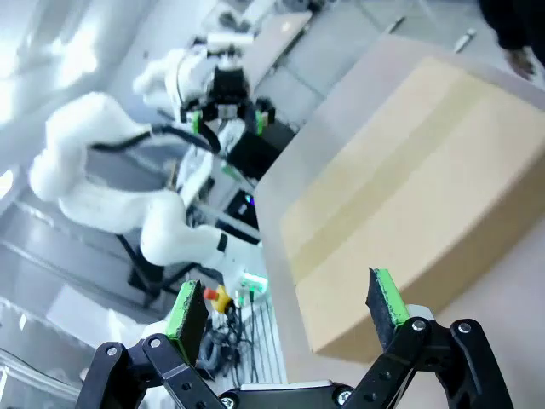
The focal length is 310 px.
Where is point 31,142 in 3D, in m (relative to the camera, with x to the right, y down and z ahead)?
(-3.083, -0.889, 3.065)

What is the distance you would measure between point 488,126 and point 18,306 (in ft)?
12.43

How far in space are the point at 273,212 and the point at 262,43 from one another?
1.87 m

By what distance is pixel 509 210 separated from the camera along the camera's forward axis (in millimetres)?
225

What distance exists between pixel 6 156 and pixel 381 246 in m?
3.72

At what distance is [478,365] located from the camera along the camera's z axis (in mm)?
71

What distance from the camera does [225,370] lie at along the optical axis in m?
0.85

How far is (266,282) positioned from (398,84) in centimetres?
61.2

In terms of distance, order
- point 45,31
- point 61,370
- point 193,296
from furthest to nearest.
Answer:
point 61,370 > point 45,31 > point 193,296

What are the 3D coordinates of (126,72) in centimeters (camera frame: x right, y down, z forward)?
(-287.7, -274.1, 523.3)

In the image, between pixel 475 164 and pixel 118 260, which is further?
pixel 118 260

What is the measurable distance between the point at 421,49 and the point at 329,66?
273.4 centimetres

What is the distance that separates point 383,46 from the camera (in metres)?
0.68

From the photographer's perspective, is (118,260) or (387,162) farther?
(118,260)

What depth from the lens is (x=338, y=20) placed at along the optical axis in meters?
3.45

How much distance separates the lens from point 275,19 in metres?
2.19

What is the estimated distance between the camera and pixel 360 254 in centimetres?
33.3

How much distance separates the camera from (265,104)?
0.48 meters

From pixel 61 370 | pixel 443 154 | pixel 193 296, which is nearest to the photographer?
pixel 193 296

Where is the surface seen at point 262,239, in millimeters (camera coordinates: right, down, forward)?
(-24, 65, 747)

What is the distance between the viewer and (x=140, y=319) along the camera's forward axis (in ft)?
10.82

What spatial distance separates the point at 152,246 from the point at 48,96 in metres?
3.59

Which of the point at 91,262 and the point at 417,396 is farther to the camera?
the point at 91,262
